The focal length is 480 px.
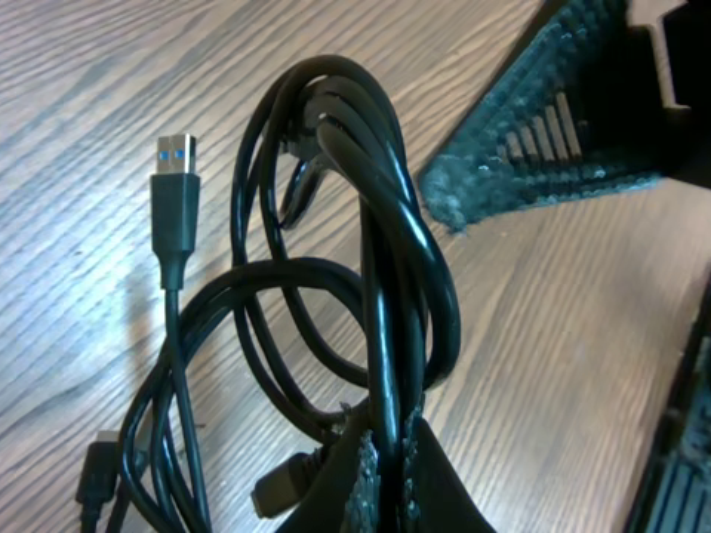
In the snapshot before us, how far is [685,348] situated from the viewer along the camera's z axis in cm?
45.0

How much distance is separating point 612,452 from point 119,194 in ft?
1.326

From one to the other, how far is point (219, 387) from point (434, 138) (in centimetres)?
24.4

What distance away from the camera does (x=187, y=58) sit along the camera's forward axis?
0.312 meters

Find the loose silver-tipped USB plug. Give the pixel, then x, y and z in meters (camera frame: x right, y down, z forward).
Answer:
(177, 181), at (-0.055, -0.026, 0.154)

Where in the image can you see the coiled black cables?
(396, 274)

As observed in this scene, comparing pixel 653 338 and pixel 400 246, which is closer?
pixel 400 246

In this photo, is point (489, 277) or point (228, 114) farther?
point (489, 277)

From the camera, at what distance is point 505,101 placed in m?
0.122

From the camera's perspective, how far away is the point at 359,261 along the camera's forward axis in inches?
12.89

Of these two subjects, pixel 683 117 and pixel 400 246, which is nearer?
pixel 400 246

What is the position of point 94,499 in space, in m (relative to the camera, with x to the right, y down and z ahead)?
(-0.115, 0.104, 0.222)

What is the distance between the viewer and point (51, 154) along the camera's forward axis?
266 mm

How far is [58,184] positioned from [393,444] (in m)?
0.254

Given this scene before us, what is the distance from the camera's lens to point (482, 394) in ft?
1.111

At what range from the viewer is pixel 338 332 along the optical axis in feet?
1.005

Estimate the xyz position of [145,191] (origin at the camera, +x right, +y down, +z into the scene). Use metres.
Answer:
(-0.117, -0.042, 0.281)

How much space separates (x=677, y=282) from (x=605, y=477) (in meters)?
0.231

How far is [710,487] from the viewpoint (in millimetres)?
381
